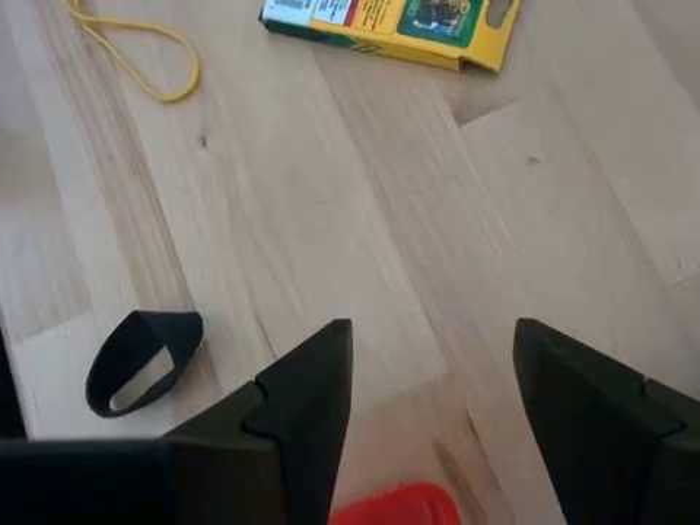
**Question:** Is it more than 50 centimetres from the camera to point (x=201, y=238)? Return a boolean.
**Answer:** false

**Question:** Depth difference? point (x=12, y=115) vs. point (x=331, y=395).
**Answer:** 17.6 centimetres

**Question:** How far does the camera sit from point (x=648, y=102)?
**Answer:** 19.3 centimetres

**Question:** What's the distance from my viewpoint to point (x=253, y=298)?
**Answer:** 21.5 centimetres

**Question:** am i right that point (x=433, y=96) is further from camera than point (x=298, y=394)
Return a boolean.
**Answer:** true

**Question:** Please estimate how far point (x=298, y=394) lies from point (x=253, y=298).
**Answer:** 15.0 centimetres

